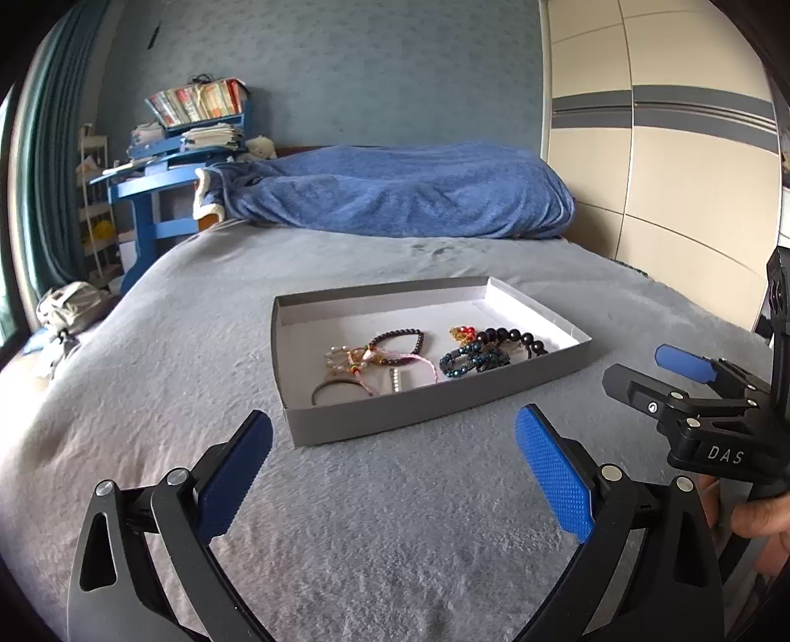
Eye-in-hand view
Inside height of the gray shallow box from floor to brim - 0.033 meters
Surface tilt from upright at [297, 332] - 88 degrees
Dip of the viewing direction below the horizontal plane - 27 degrees
